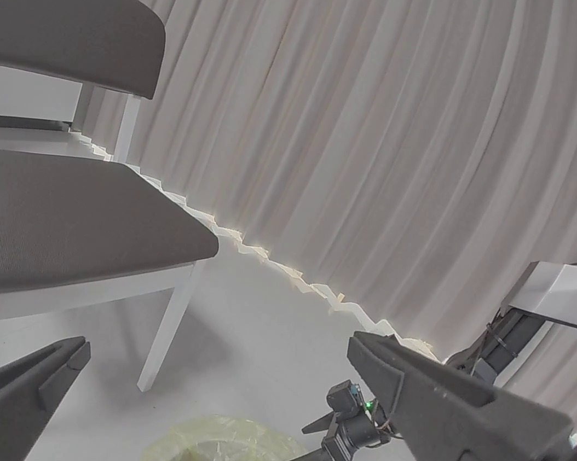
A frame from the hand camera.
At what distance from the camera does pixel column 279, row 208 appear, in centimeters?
150.1 centimeters
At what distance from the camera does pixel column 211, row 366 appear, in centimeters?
75.2 centimeters
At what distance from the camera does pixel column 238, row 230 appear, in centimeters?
161.0 centimeters
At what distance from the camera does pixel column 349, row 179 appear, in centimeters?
135.1 centimeters
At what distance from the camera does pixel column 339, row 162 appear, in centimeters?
135.9 centimeters
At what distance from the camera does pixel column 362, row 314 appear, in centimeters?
146.7 centimeters
